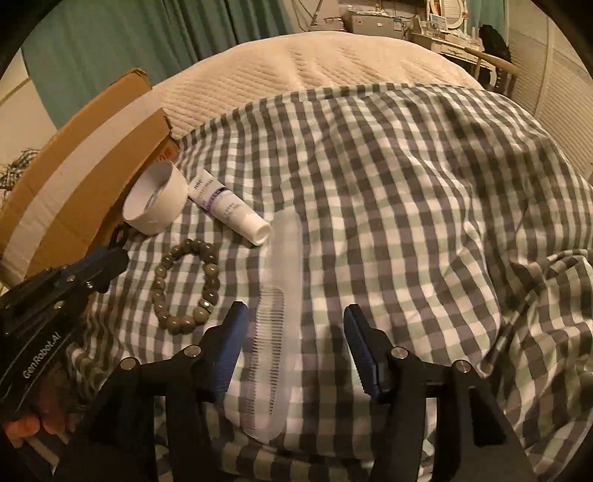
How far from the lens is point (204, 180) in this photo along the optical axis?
216mm

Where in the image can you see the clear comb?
(276, 326)

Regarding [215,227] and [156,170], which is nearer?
[215,227]

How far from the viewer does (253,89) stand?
0.839 feet

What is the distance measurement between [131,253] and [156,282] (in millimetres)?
67

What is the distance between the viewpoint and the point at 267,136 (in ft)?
0.726

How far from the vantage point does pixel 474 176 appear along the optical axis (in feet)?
0.490

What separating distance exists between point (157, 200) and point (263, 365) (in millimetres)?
169

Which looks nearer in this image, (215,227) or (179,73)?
(215,227)

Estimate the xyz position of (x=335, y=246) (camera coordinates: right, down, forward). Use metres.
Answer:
(0.029, -0.002, 0.164)

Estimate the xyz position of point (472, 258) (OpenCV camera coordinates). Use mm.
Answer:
(127, 7, 129)

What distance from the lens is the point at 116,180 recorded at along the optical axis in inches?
7.07

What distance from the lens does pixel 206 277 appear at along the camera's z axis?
168mm

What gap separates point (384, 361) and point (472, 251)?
12.1cm

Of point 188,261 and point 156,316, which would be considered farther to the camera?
point 188,261

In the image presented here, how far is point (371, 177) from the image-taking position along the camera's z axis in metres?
0.171

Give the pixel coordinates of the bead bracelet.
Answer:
(185,282)

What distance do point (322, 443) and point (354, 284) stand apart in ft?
0.344

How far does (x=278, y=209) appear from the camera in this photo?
0.192 m
